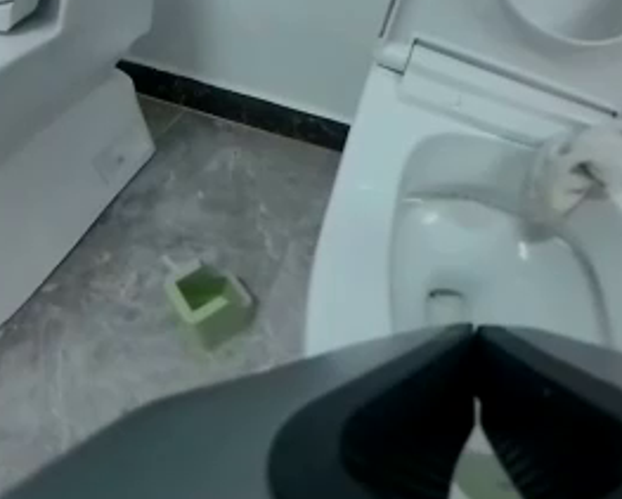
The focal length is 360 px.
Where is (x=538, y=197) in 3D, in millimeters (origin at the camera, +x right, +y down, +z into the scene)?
(236, -47, 326)

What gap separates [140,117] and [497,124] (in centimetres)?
74.5

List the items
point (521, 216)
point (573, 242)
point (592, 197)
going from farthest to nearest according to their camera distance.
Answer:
1. point (521, 216)
2. point (573, 242)
3. point (592, 197)

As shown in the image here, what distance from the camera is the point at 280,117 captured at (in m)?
0.87

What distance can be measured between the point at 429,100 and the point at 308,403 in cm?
34.8

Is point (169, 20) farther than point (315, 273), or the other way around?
point (169, 20)

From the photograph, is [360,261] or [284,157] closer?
[360,261]

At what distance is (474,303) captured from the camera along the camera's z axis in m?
0.51

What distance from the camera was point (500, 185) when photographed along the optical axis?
0.39 metres

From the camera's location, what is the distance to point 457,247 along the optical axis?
0.46 meters

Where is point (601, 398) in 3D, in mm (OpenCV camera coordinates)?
(52, 34, 55)

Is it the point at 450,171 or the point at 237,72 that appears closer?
the point at 450,171

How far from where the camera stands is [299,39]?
0.69m

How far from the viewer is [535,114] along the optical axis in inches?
13.41

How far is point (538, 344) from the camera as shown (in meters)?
0.08

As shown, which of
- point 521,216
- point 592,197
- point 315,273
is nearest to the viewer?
point 315,273

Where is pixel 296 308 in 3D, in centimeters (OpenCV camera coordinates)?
(-2.6, 10.3, 67.7)

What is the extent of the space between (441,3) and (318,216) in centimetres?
52.5

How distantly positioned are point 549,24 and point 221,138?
0.77m

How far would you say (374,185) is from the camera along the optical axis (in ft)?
0.94

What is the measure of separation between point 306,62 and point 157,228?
45.2 cm

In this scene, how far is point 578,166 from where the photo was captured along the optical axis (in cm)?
28.7

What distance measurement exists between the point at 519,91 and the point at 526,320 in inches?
12.45
